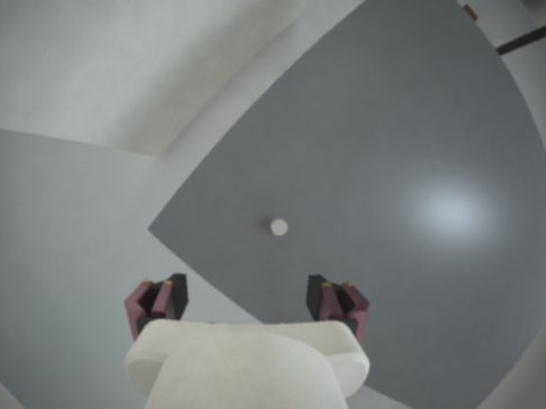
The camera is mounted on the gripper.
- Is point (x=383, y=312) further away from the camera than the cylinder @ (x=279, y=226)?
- yes
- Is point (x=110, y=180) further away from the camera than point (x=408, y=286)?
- yes
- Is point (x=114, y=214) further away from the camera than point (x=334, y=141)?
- yes
